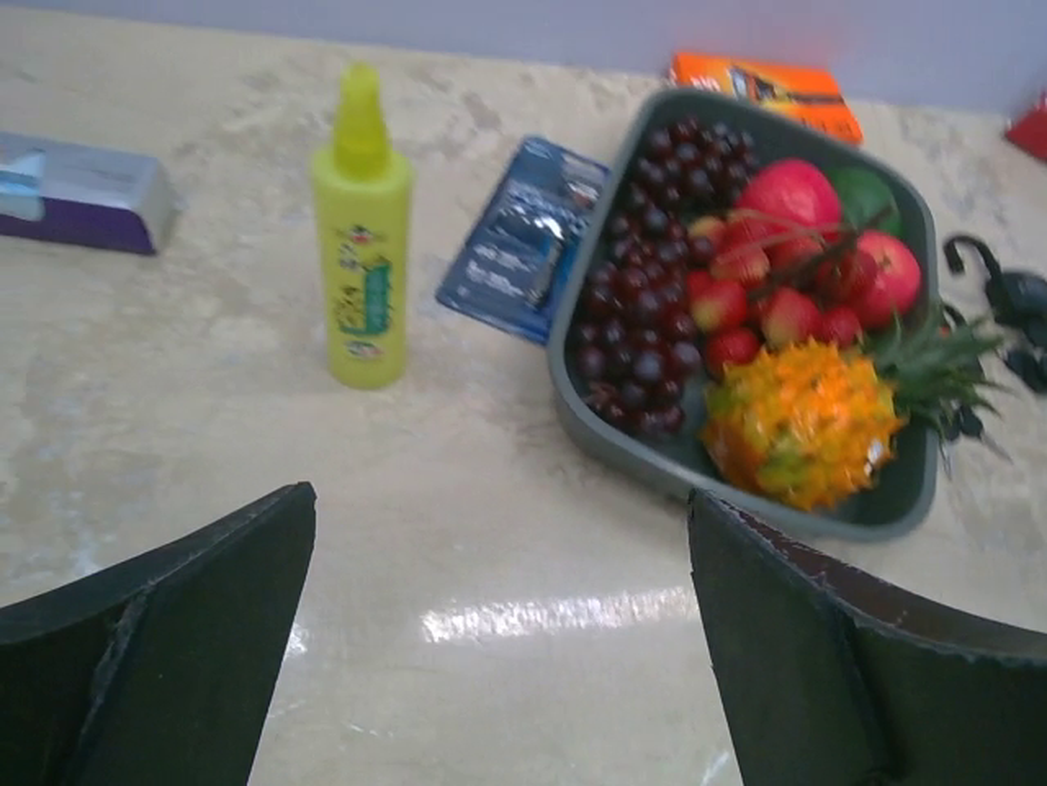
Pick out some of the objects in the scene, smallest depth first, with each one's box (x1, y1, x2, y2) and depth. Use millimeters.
1. yellow glue bottle: [311, 64, 414, 388], 265 mm
2. purple and white box: [0, 131, 178, 255], 376 mm
3. dark red grape bunch: [571, 249, 700, 439], 392 mm
4. gray plastic basket: [546, 88, 937, 540], 394 mm
5. red artificial fruit: [761, 287, 821, 347], 412 mm
6. red artificial fruit: [816, 247, 878, 303], 415 mm
7. red artificial fruit: [690, 280, 748, 334], 422 mm
8. red artificial fruit: [815, 306, 862, 349], 424 mm
9. red artificial fruit: [710, 246, 771, 288], 430 mm
10. red artificial fruit: [702, 328, 761, 380], 434 mm
11. red artificial fruit: [847, 229, 923, 331], 454 mm
12. red artificial fruit: [735, 159, 843, 229], 467 mm
13. dark blue packet: [437, 136, 609, 346], 469 mm
14. dark red grape bunch: [622, 116, 759, 237], 492 mm
15. orange packet: [669, 52, 864, 144], 622 mm

